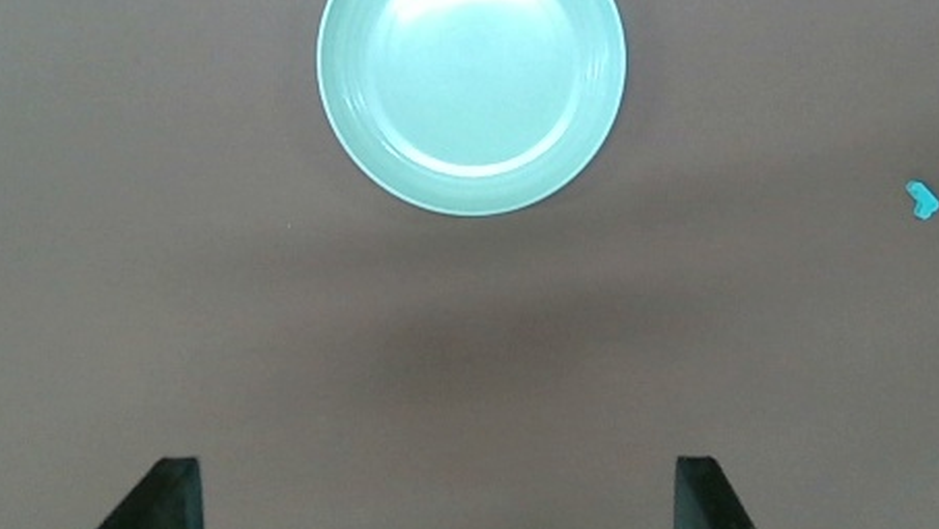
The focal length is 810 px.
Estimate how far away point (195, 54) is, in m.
0.535
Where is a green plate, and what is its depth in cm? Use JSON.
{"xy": [473, 57], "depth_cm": 53.1}
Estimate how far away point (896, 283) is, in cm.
56.1
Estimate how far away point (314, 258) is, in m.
0.558
